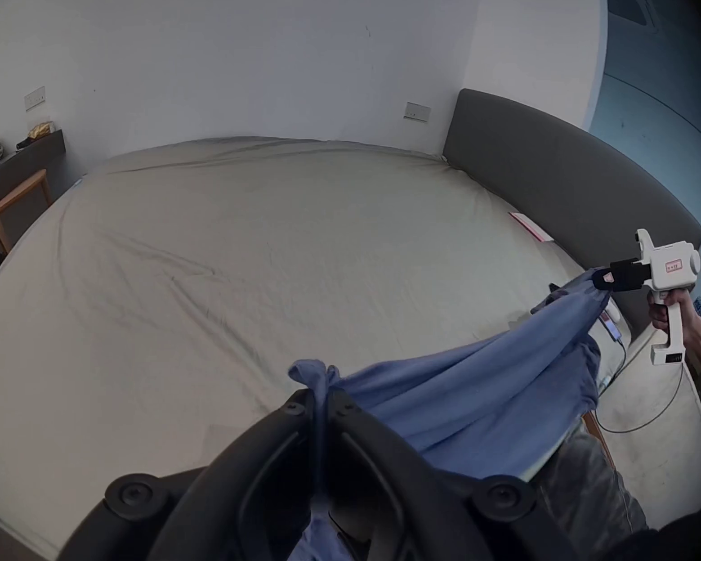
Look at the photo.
**Question:** In this picture, how far from the camera is the point at x=350, y=106 (cm)?
**Answer:** approximately 113.8 centimetres

**Question:** In this picture, how far from the camera is the point at x=167, y=208 (cm)?
**Answer:** approximately 52.1 centimetres

**Question:** In this picture, how far from the camera is the point at x=270, y=214 (cm)?
**Answer:** approximately 57.0 centimetres

**Question:** In this picture, how far from the camera is the point at x=372, y=204 (cm)?
**Answer:** approximately 70.7 centimetres

**Question:** In this picture, how far from the camera is the point at x=467, y=222 (cm)?
**Answer:** approximately 76.9 centimetres

**Question:** In this picture, how far from the camera is the point at x=439, y=251 (cm)?
**Answer:** approximately 59.2 centimetres

